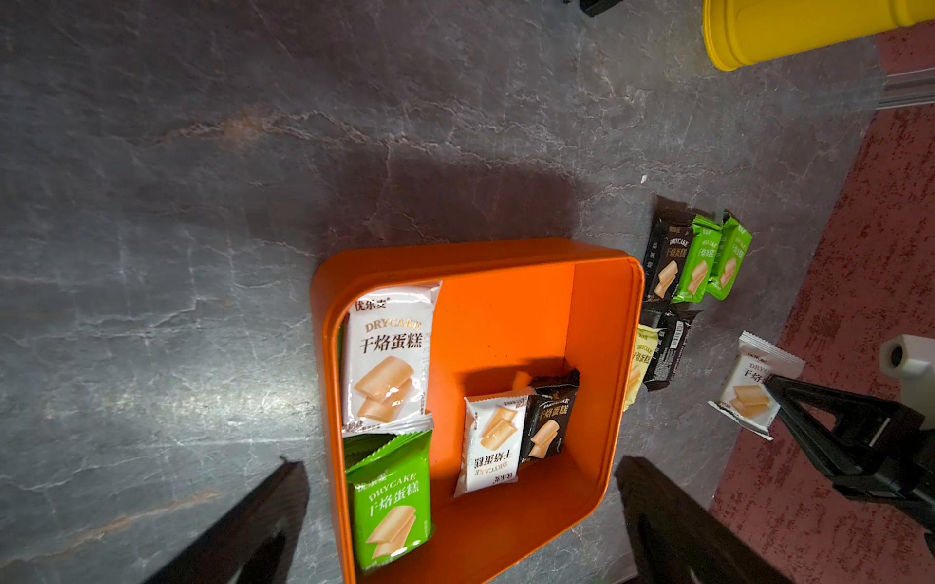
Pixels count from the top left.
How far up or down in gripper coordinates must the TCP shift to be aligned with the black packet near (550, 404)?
9.5 centimeters down.
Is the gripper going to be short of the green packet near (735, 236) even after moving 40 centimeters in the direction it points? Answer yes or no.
No.
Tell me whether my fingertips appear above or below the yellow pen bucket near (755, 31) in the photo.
Below.
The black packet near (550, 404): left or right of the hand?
Right.
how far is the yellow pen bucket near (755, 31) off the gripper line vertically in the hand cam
13.7 centimeters up.
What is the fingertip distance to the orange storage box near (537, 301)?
16.0 centimeters.
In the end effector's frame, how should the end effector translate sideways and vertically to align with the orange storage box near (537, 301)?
5.3 centimeters right and 2.7 centimeters down.
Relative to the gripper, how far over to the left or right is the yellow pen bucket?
20.9 centimeters right.
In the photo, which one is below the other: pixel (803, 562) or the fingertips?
Pixel (803, 562).
